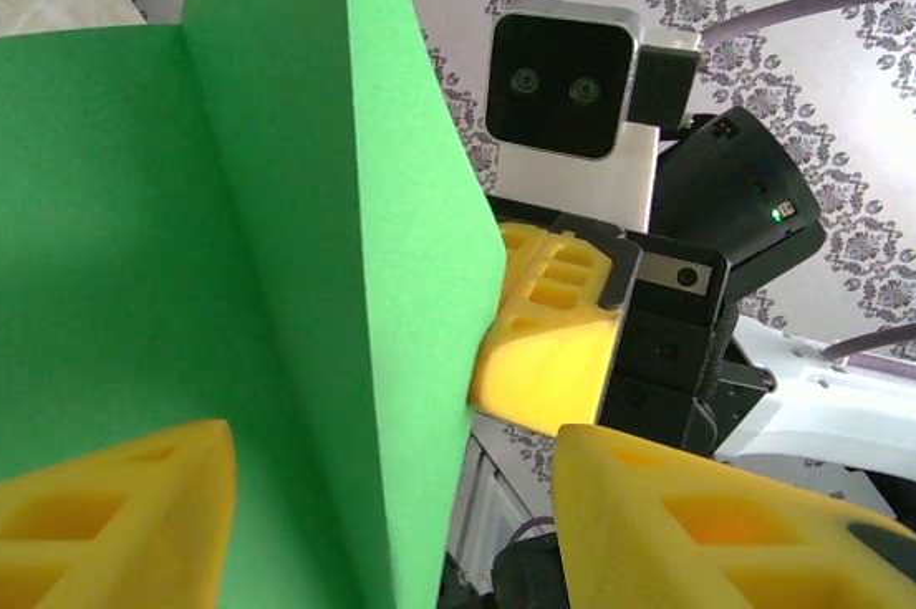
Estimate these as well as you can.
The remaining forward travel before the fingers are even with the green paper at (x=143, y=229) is 4.0 cm.
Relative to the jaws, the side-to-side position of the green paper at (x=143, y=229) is 4.7 cm to the left.
